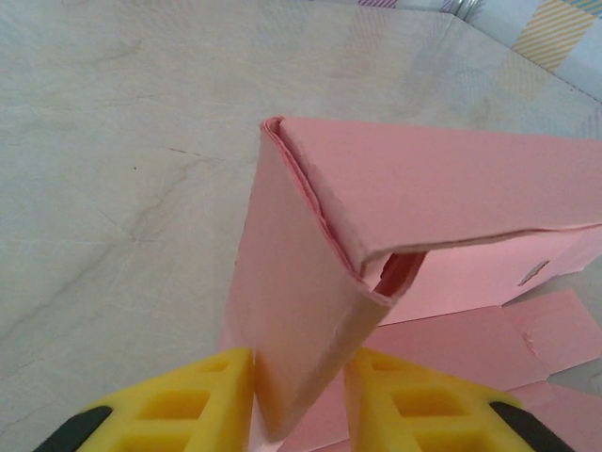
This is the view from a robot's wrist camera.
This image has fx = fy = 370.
The lateral shift required before the jaws line up with the paper box at (388, 223) is 1.4 cm right.
The gripper's vertical error to the paper box at (388, 223), expressed in its own frame, is 4.8 cm up.
